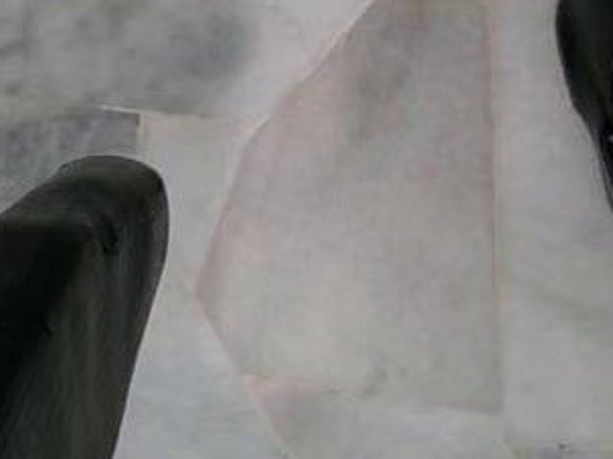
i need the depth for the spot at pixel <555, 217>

approx. 61.0 cm

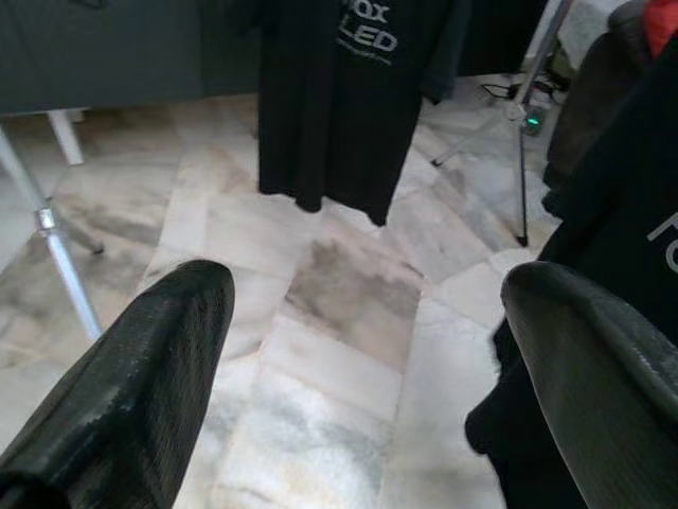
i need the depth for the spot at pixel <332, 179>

approx. 91.4 cm

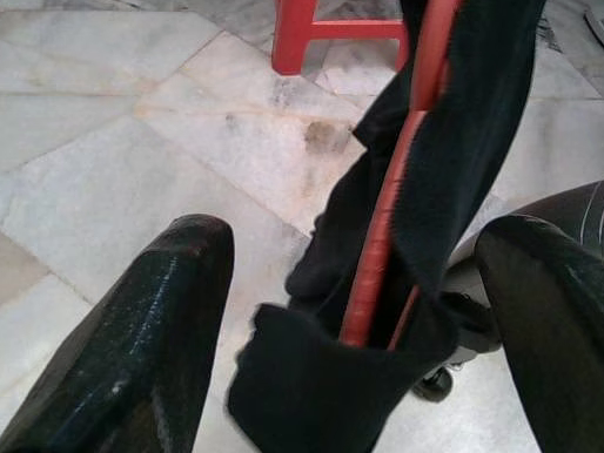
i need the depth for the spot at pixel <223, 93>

approx. 99.6 cm

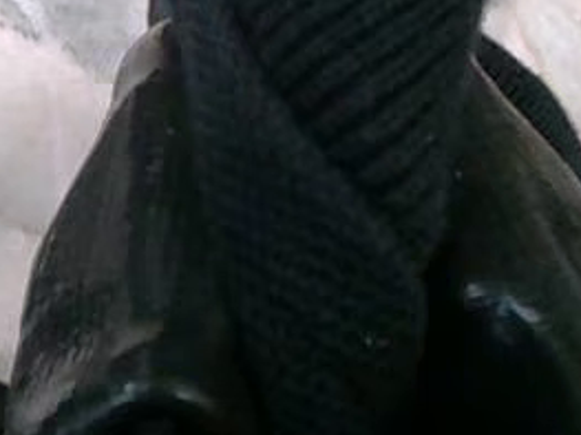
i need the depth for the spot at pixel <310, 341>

approx. 5.7 cm

